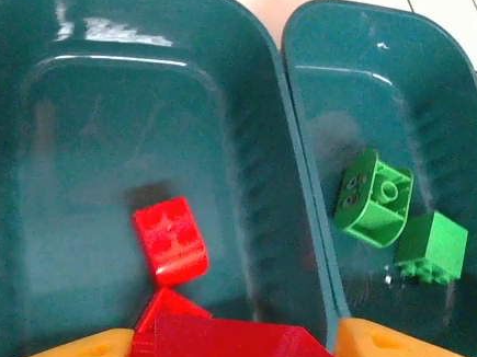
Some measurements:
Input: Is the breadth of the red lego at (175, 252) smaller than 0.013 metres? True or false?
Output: False
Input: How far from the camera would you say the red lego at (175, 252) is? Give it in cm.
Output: 24.6 centimetres
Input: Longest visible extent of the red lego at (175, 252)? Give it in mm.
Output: 47 millimetres
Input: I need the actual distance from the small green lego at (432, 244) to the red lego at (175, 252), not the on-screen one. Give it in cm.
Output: 18.0 centimetres
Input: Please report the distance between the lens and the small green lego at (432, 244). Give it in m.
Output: 0.298 metres
